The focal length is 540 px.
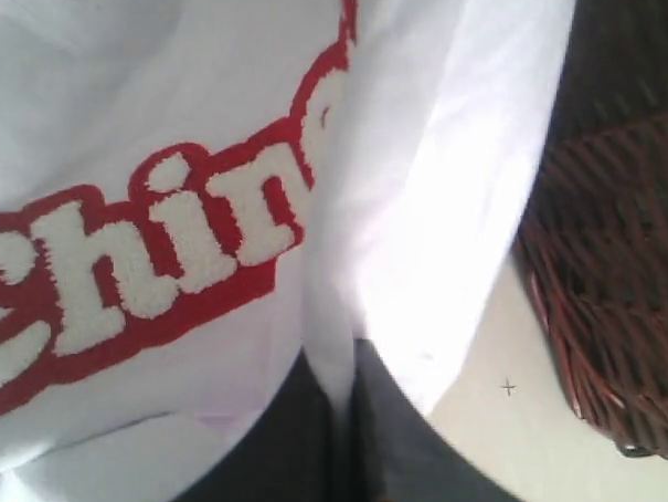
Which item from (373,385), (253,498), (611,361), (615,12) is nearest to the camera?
(253,498)

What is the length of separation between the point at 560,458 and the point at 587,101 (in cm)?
20.7

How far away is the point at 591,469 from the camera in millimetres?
320

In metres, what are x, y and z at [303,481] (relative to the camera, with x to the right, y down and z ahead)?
(-0.004, 0.028, 0.069)

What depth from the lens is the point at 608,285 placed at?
0.249m

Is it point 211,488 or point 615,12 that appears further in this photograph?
point 615,12

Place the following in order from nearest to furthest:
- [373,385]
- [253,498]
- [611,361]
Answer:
[253,498] < [373,385] < [611,361]

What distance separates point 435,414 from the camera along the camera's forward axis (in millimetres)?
299

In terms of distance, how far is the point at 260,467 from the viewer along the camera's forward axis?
72 millimetres

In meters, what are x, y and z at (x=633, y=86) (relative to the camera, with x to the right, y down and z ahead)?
(0.103, -0.057, 0.188)

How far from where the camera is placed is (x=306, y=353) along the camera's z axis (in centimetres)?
10.9

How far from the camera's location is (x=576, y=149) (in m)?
0.226

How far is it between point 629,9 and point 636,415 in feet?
0.644

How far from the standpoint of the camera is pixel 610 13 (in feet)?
0.611

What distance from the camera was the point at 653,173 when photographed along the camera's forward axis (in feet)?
0.644

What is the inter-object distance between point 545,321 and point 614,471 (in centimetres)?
9.9

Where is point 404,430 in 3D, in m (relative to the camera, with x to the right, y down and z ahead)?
(0.010, 0.027, 0.082)

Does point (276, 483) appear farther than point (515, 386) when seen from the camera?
No

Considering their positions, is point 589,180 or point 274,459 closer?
point 274,459

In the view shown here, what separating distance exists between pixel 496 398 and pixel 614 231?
0.402ft

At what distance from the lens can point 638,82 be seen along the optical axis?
0.186m

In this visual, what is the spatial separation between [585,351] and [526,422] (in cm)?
5.5
